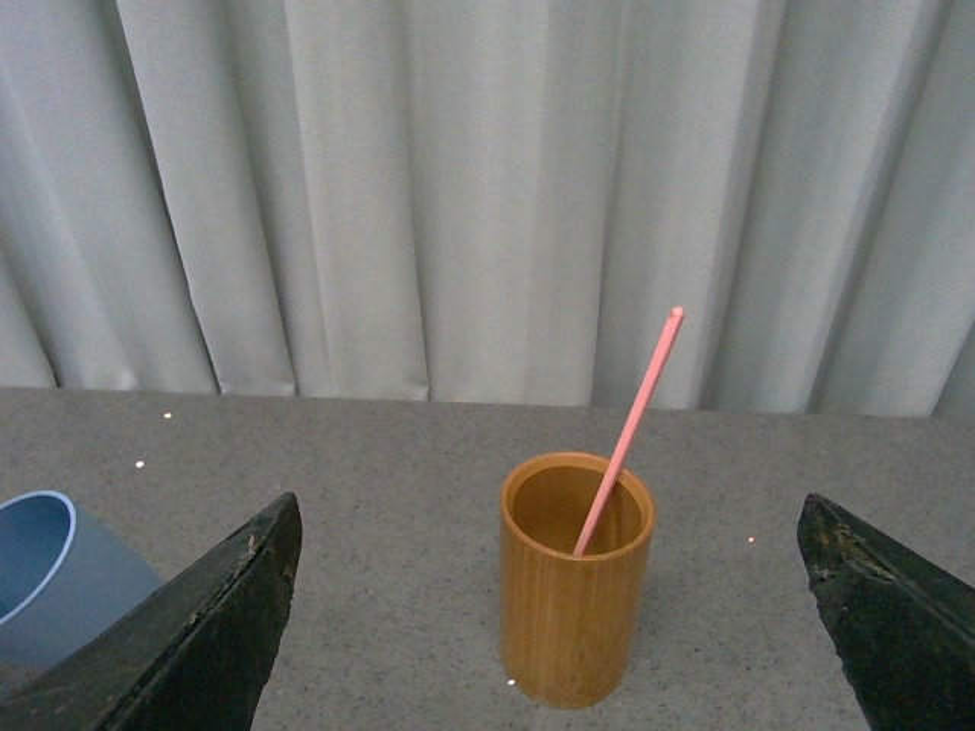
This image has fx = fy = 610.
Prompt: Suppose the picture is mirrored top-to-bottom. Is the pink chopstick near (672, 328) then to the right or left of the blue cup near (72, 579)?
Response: right

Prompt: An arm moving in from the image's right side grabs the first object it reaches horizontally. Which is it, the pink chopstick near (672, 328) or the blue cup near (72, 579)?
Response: the pink chopstick

